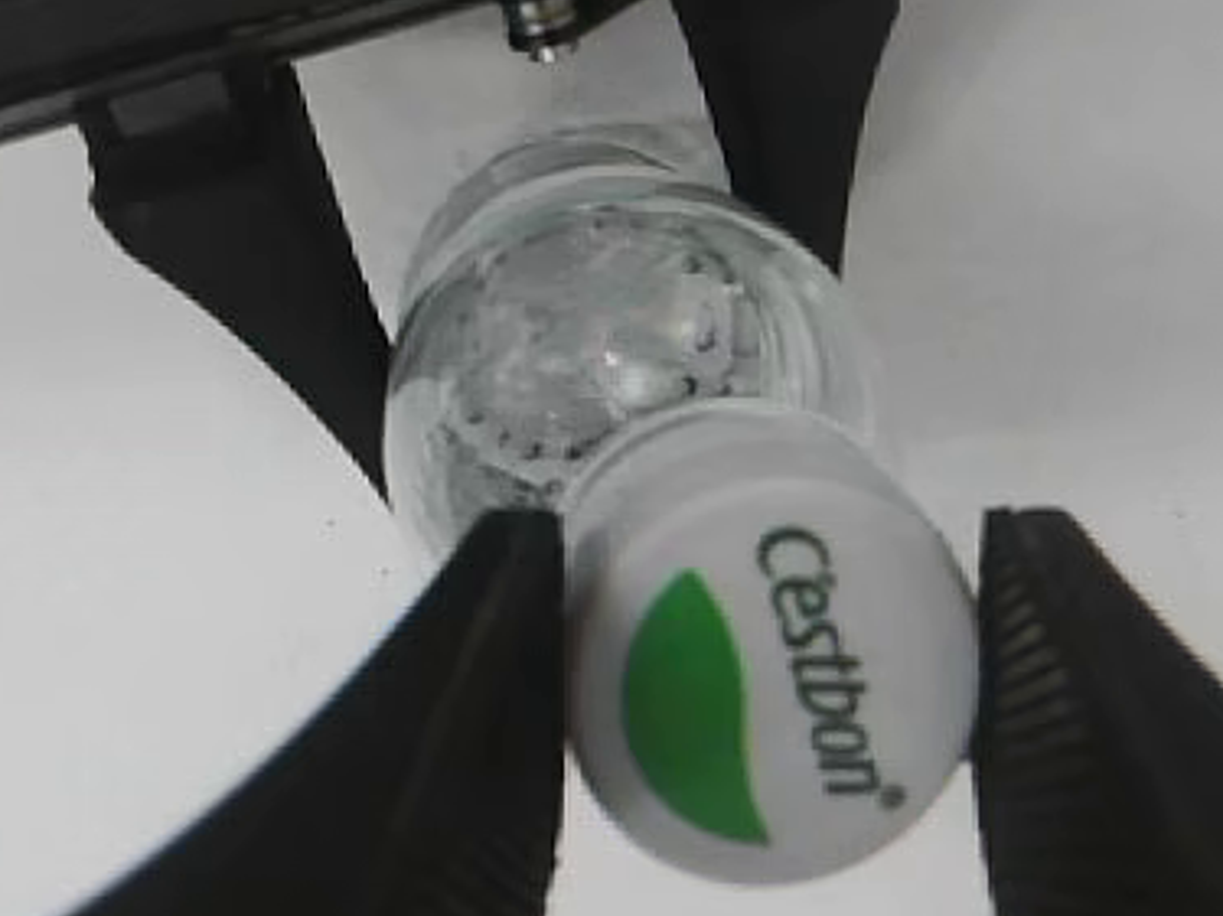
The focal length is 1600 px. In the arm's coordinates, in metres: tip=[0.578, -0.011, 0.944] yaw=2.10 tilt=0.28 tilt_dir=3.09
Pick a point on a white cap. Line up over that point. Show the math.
White cap: pixel (774, 653)
Spot straight below the gripper: (778, 632)
Error right in the image ≈ -0.003 m
Error up in the image ≈ 0.003 m
Image right, in the arm's axes = (cos(yaw), sin(yaw)) = (cos(2.10), sin(2.10)) = (-0.505, 0.863)
Image up, in the arm's axes = (-sin(yaw), cos(yaw)) = (-0.863, -0.505)
Move = error right × image right + error up × image up = -0.003 × (-0.505, 0.863) + 0.003 × (-0.863, -0.505) = (-0.001, -0.004) m
New position = tip + move = (0.578, -0.011) + (-0.001, -0.004) = (0.577, -0.015) m
Length of the move = √((-0.001)² + (-0.004)²) = 0.004 m
Lined up to begin with (within 0.02 m)? 0.004 < 0.02, so yes
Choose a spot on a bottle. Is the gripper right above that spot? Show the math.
Bottle: pixel (631, 360)
Spot straight below the gripper: (778, 632)
Error right in the image ≈ -0.007 m
Error up in the image ≈ 0.010 m
Image right, in the arm's axes = (cos(yaw), sin(yaw)) = (cos(2.10), sin(2.10)) = (-0.505, 0.863)
Image up, in the arm's axes = (-sin(yaw), cos(yaw)) = (-0.863, -0.505)
Move = error right × image right + error up × image up = -0.007 × (-0.505, 0.863) + 0.010 × (-0.863, -0.505) = (-0.005, -0.011) m
New position = tip + move = (0.578, -0.011) + (-0.005, -0.011) = (0.573, -0.022) m
Length of the move = √((-0.005)² + (-0.011)²) = 0.012 m
Lined up (within 0.02 m)? 0.012 < 0.02, so yes
